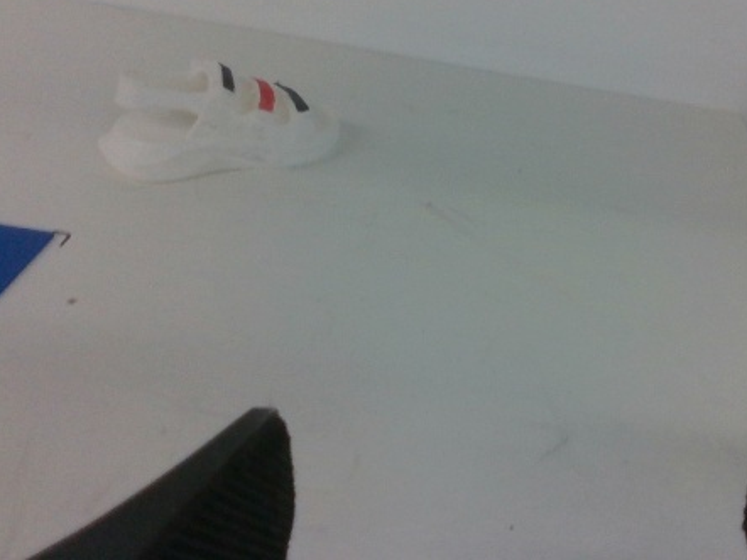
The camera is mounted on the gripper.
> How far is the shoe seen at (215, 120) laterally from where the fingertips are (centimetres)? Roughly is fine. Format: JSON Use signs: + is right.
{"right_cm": -15}
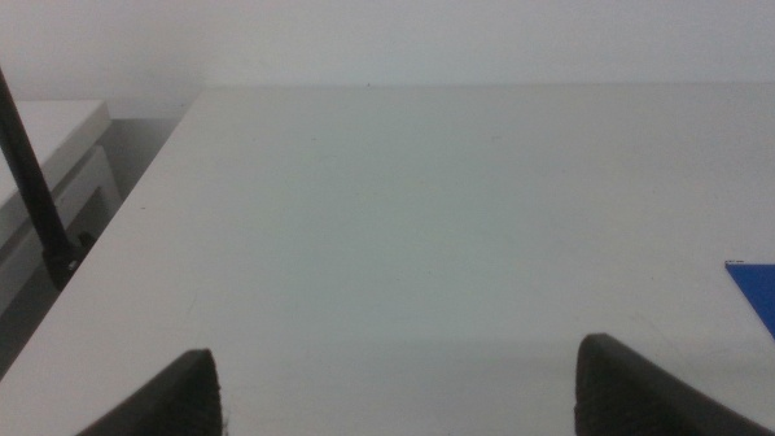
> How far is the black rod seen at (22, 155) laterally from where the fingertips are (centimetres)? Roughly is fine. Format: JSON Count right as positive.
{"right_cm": -25}
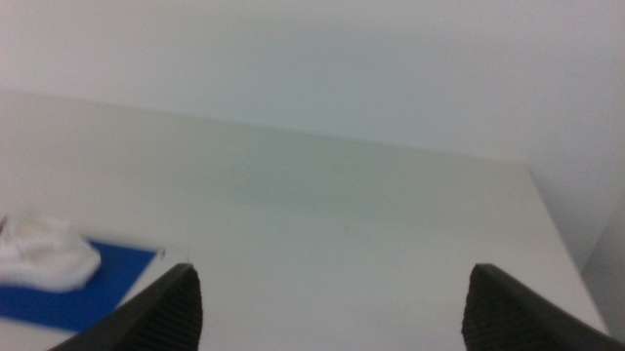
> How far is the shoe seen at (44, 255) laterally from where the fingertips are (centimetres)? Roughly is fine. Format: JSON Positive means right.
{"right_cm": -22}
